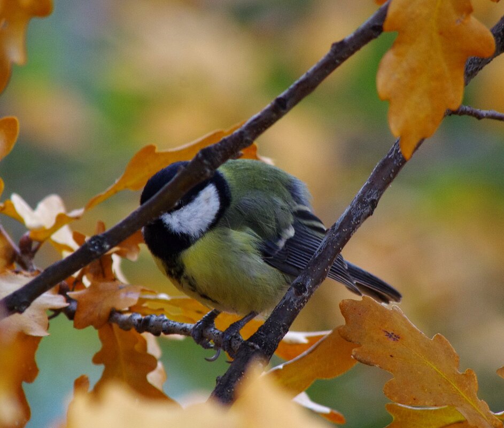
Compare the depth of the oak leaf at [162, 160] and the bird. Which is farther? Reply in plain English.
In this photo, of the oak leaf at [162, 160] and the bird, the more distant one is the bird.
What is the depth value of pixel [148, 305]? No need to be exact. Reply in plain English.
From the lens, pixel [148, 305] is about 36 centimeters away.
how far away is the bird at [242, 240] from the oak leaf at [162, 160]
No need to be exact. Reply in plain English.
The vector from the oak leaf at [162, 160] to the bird at [242, 240] has a length of 8 centimeters.
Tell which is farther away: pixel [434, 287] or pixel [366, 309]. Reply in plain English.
Comparing how far pixel [434, 287] and pixel [366, 309] are from the camera, the farther is pixel [434, 287].
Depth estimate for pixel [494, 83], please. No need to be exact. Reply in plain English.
Pixel [494, 83] appears at a camera distance of 59 centimeters.
